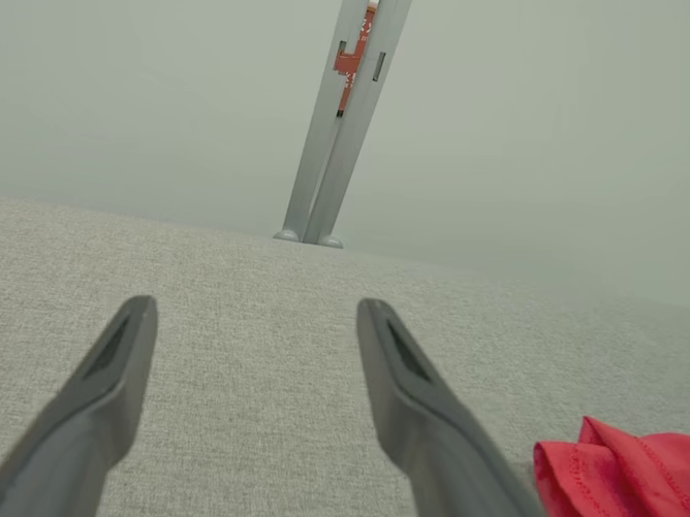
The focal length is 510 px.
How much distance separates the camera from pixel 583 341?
410 millimetres

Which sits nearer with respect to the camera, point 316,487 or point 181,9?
point 316,487

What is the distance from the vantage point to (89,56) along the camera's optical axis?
1.882 ft

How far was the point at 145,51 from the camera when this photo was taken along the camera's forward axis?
588mm

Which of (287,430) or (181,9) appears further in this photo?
(181,9)

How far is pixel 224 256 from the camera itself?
0.37 metres

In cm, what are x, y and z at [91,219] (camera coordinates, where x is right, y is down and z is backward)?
(-19.7, -3.2, -36.9)

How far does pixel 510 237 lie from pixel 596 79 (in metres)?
0.24

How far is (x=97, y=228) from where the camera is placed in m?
0.35

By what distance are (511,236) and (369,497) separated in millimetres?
688

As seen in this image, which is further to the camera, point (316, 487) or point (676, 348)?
point (676, 348)

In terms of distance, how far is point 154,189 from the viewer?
672mm

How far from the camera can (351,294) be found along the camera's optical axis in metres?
0.37

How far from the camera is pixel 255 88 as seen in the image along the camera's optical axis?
0.64 m

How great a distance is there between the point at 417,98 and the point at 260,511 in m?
0.61

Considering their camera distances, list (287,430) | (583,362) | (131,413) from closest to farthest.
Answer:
(131,413)
(287,430)
(583,362)

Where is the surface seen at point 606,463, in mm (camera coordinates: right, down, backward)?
(118, 94, -249)

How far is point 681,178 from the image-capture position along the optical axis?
0.86 m

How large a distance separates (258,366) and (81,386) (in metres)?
0.20

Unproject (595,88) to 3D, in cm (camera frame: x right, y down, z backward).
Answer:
(32.7, -22.6, -75.5)

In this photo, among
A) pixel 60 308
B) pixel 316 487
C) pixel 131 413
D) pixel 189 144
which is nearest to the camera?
pixel 131 413

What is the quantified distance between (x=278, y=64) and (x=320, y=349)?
0.46m

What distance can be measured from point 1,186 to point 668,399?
0.75 metres
